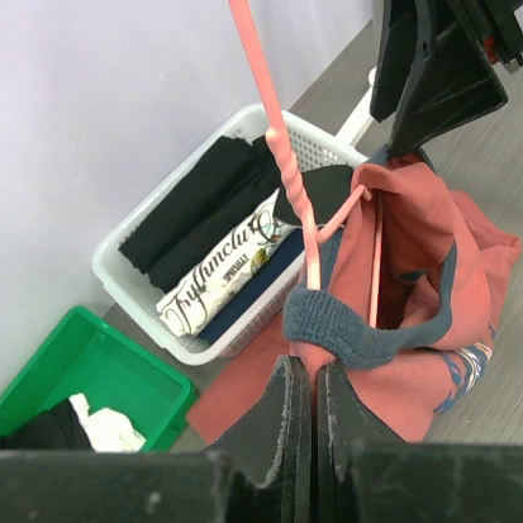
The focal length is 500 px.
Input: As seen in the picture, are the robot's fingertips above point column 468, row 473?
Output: Yes.
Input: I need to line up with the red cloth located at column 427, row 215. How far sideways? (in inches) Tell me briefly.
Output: Roughly 2.6 in to the right for the red cloth.
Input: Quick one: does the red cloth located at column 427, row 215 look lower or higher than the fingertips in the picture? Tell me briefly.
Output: In the picture, the red cloth located at column 427, row 215 appears higher than the fingertips.
